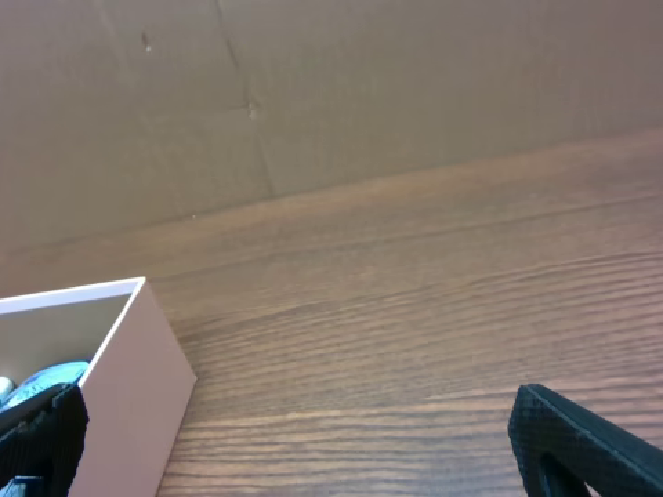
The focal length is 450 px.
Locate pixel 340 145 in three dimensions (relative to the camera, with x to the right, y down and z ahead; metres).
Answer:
(0.011, -0.138, 0.602)

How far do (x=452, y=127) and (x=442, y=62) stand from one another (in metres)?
0.083

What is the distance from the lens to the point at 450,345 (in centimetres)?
34.5

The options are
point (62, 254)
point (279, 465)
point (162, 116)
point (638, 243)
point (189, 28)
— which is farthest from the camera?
point (62, 254)

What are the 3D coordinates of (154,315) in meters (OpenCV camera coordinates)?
(-0.127, 0.048, 0.310)

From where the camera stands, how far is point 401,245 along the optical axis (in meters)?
0.476

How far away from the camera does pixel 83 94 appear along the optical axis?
552 millimetres

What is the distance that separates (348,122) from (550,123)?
0.843ft

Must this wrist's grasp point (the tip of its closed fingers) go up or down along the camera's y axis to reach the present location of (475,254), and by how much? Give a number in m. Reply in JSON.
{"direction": "up", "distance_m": 0.029}

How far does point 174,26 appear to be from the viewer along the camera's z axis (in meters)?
0.518

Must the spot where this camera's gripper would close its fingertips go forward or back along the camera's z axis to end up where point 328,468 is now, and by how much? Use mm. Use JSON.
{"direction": "forward", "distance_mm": 183}

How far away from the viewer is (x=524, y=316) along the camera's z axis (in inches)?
14.07

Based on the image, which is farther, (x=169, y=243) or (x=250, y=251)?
(x=169, y=243)

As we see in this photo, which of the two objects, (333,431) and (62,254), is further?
(62,254)

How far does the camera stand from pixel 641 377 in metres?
0.296

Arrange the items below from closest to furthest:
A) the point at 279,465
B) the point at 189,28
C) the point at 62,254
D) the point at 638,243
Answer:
1. the point at 279,465
2. the point at 638,243
3. the point at 189,28
4. the point at 62,254

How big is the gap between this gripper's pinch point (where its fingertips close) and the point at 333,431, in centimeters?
22.3

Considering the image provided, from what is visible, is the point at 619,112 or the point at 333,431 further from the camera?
the point at 619,112

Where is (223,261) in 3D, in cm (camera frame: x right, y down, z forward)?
(-12.8, 1.5, 52.0)

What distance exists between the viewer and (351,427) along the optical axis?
0.300 m

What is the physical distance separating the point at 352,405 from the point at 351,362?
0.133 feet

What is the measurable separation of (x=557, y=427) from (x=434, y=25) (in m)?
0.541

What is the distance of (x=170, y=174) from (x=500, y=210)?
42.9 centimetres

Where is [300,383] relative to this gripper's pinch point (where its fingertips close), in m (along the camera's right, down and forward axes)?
(-0.015, 0.068, 0.245)

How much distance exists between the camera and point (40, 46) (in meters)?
0.520

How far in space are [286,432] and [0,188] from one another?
0.591 m

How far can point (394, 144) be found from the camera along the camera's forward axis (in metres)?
0.604
